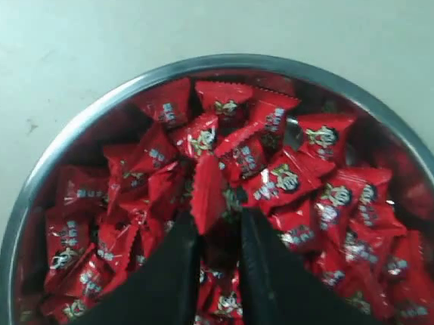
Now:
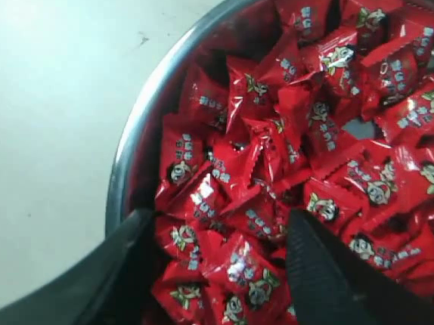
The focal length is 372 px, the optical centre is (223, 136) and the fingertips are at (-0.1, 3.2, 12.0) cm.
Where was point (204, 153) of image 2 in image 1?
[90, 234]
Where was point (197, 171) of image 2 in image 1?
[83, 253]
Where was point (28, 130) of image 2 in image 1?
out of view
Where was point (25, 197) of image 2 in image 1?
out of view
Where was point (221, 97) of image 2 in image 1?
[101, 184]
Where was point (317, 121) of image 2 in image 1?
[187, 197]
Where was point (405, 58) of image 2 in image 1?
[253, 144]
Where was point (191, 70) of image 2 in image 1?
[64, 171]
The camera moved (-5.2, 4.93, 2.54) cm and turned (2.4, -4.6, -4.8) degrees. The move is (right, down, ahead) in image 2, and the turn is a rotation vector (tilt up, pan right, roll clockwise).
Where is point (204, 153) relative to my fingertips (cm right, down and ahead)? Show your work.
In image 1: (90, 234)
Lens distortion: small
Corrected for the turn = (90, 234) rotated by (-2.4, 4.6, 4.8) degrees = (113, 238)
Shift in x = 113 - 204 = -91 px
Pixels from centre = 113 - 223 = -110 px
Depth = (focal length * move right - pixels from centre * move ahead) / shift = (372 * (-5.2) - (-110) * 2.54) / (-91) = (-1934.4 - (-279.4)) / (-91) = -1655 / (-91) = 18.2 cm
Right of the camera = (x - centre x) * depth / focal length = (204 - 223) * 18.2 / 372 = -0.9 cm
Down from the camera = (y - centre y) * depth / focal length = (153 - 136) * 18.2 / 372 = 0.8 cm
From the fingertips = (right, down, depth) - fingertips = (-0.9, 0.8, 18.2) - (-0.1, 3.2, 12.0) = (-0.8, -2.4, 6.2) cm
Would the fingertips close on that exact spot? no
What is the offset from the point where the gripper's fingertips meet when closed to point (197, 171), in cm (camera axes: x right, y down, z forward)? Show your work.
In image 1: (83, 253)
Lens distortion: small
Corrected for the turn = (83, 253) rotated by (-2.4, 4.6, 4.8) degrees = (105, 256)
Shift in x = 105 - 197 = -92 px
Pixels from centre = 105 - 223 = -118 px
Depth = (focal length * move right - pixels from centre * move ahead) / shift = (372 * (-5.2) - (-118) * 2.54) / (-92) = (-1934.4 - (-299.72)) / (-92) = -1634.68 / (-92) = 17.8 cm
Right of the camera = (x - centre x) * depth / focal length = (197 - 223) * 17.8 / 372 = -1.2 cm
Down from the camera = (y - centre y) * depth / focal length = (171 - 136) * 17.8 / 372 = 1.7 cm
From the fingertips = (right, down, depth) - fingertips = (-1.2, 1.7, 17.8) - (-0.1, 3.2, 12.0) = (-1.1, -1.5, 5.8) cm
Would the fingertips close on that exact spot? no
